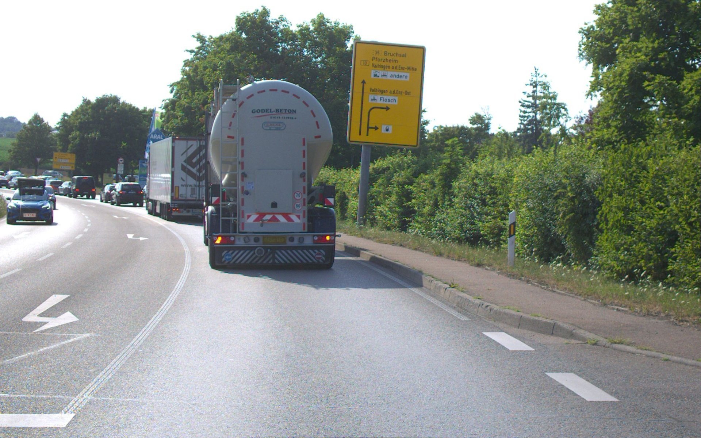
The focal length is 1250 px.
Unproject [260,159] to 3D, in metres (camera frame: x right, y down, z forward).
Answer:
(-1.72, -1.07, 24.49)

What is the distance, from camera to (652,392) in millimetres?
10098

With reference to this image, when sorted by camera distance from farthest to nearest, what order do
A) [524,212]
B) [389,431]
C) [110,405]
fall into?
[524,212] → [110,405] → [389,431]

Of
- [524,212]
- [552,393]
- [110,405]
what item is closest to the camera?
[110,405]

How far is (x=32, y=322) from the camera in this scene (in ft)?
48.1

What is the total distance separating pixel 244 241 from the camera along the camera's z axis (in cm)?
2427

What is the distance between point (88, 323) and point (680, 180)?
8.46 meters

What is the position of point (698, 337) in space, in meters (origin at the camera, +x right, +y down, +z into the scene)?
(3.68, 1.28, 13.12)

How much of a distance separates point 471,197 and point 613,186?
37.5ft

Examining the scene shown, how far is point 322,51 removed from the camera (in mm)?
76108

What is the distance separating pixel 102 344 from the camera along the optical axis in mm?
12848

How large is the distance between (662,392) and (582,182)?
12.2m

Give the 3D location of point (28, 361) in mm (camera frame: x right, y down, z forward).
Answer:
(-2892, 1325, 11325)

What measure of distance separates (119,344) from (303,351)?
6.31 feet

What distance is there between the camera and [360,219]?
4911 centimetres

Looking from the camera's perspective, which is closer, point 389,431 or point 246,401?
point 389,431

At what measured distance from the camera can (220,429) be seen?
8289 mm

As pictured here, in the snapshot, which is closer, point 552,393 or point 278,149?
point 552,393

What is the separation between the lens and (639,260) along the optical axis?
718 inches

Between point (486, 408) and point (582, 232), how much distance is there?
13066mm

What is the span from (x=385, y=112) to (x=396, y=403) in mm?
34039

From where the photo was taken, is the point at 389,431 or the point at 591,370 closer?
the point at 389,431

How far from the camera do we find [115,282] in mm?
21326
